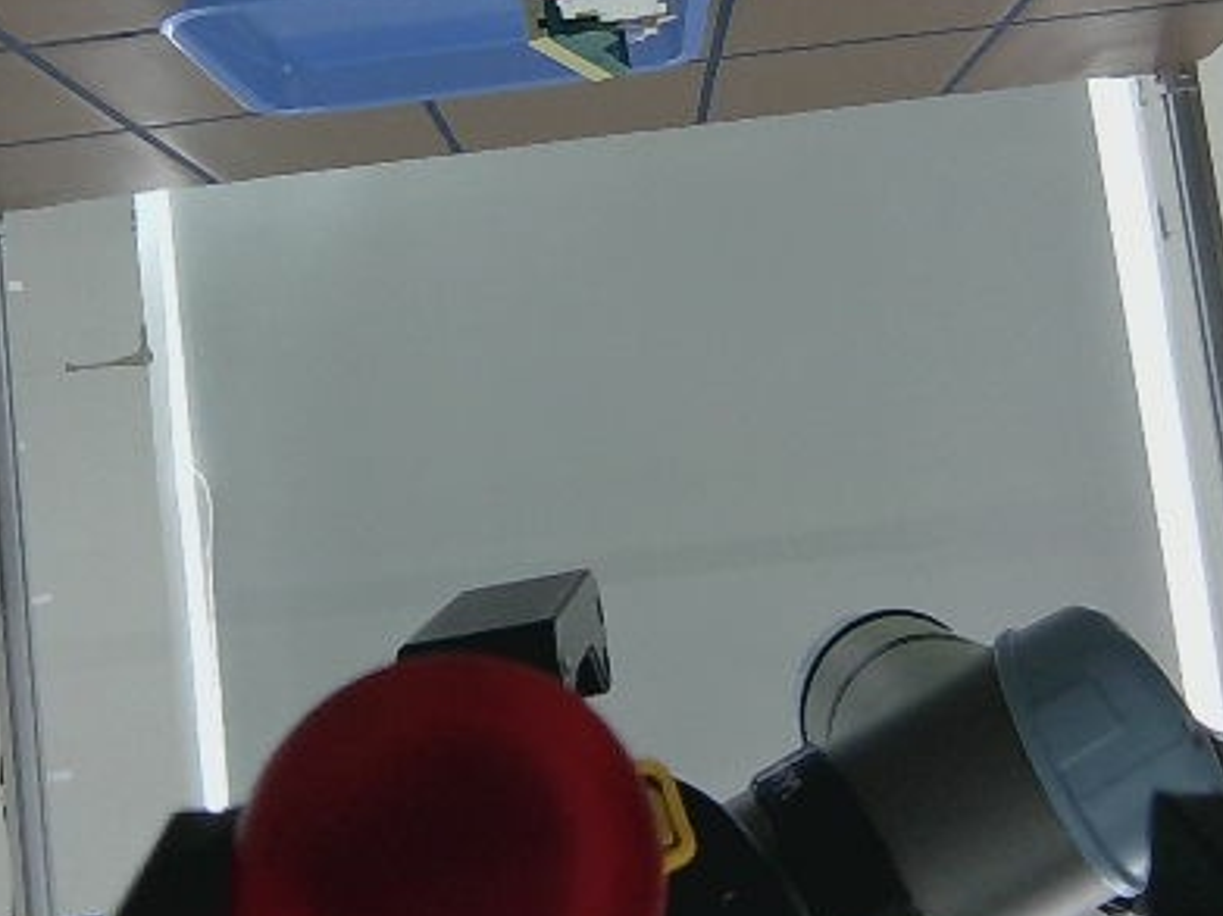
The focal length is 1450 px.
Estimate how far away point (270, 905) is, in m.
0.126
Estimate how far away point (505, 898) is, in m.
0.128
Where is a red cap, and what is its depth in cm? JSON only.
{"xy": [445, 855], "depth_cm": 13.0}
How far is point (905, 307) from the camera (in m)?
2.595
